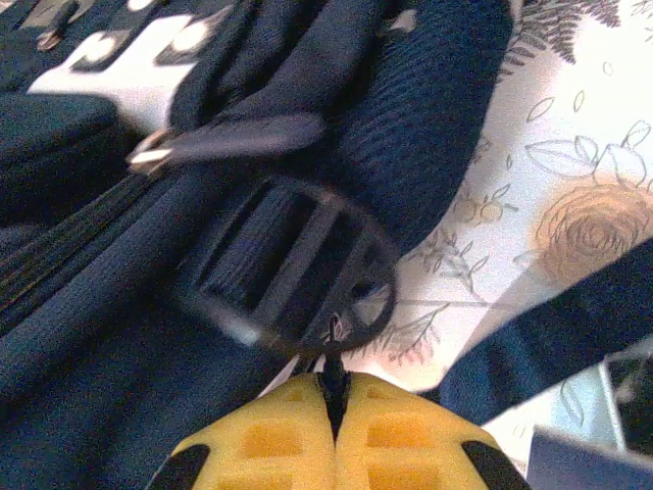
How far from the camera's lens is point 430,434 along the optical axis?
0.215ft

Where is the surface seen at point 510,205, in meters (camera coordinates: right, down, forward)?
(0.071, -0.015, 0.157)

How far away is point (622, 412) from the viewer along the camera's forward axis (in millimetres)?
113

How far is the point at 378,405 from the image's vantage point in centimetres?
7.5

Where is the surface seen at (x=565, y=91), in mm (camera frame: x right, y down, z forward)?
(94, -61, 157)

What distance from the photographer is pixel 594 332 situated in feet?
0.422

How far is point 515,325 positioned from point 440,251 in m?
0.040

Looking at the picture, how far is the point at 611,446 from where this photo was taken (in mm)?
118

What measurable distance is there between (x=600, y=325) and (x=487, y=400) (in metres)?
0.045

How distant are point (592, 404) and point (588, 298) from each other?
0.034 metres

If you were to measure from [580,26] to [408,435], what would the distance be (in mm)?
176

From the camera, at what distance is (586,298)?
0.134 m

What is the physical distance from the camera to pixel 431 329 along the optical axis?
160 millimetres

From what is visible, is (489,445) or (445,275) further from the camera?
(445,275)

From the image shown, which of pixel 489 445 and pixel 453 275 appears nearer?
pixel 489 445

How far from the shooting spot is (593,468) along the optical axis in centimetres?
10.4
